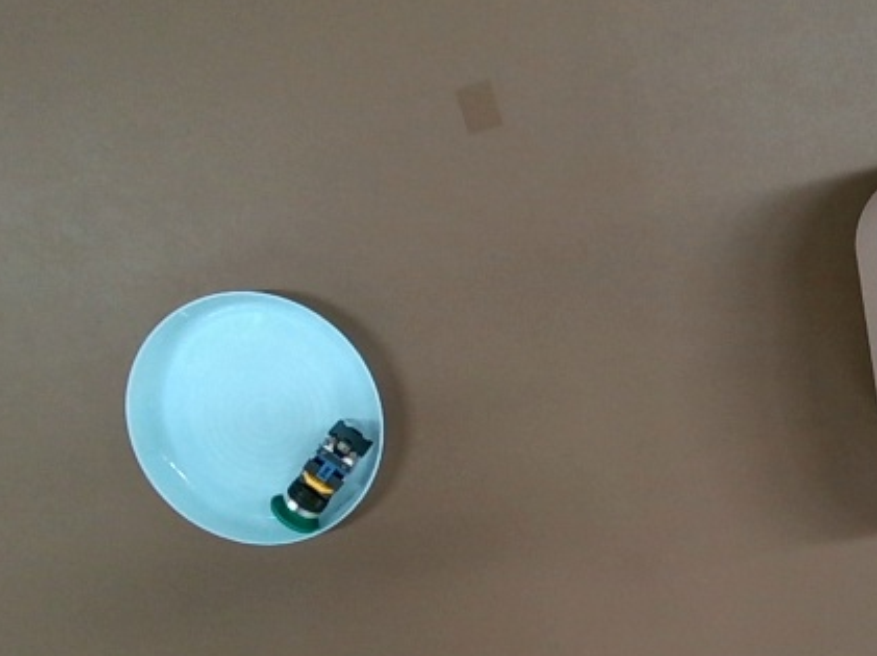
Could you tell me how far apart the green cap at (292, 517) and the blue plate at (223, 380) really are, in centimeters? 11.2
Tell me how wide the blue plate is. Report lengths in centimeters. 18.5
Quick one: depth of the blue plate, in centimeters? 58.2
